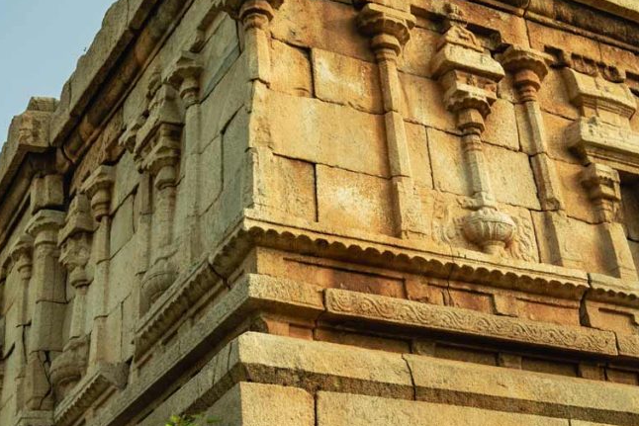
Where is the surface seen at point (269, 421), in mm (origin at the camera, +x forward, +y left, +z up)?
(5916, 258, -1077)

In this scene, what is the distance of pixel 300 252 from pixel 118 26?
3736 mm

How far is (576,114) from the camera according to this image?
29.1 feet

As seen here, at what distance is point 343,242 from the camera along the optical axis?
6.74 meters

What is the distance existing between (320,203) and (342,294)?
2.34 feet

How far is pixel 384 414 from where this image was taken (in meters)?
6.26

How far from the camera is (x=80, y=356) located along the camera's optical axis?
9.32 meters

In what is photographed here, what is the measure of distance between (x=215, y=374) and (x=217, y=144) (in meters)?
1.97

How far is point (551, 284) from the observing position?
7.43m

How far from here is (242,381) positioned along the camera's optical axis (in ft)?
19.7

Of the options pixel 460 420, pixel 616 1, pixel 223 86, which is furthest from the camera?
pixel 616 1

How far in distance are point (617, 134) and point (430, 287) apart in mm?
2588

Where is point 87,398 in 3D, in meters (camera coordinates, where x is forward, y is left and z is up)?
(8.62, 1.75, -1.40)

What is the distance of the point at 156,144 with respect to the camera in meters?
8.53

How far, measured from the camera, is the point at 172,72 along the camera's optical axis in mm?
8405

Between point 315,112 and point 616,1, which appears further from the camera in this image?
point 616,1

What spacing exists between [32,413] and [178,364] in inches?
123

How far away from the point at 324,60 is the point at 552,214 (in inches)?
75.9

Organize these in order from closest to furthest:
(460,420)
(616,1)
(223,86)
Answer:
1. (460,420)
2. (223,86)
3. (616,1)

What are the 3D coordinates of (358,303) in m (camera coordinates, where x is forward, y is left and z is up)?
(6.57, -0.23, -0.52)

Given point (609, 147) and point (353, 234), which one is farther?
point (609, 147)

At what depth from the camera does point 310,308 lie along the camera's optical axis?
21.1 feet
